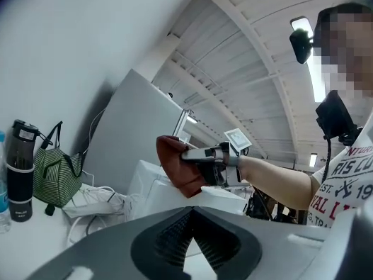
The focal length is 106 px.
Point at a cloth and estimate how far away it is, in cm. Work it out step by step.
Pixel: (174, 168)
Endpoints: (168, 136), (192, 195)
Size in pixels = √((192 − 168)² + (195 − 136)²) = 64 px
Real size ≈ 16.2 cm
Depth = focal length × real size ÷ size in pixels = 106 × 16.2 ÷ 64 = 26.8 cm
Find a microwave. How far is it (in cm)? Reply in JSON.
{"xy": [149, 190], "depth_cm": 23.3}
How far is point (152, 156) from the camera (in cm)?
74.6
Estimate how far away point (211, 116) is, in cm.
341.5
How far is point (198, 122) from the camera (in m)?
4.19
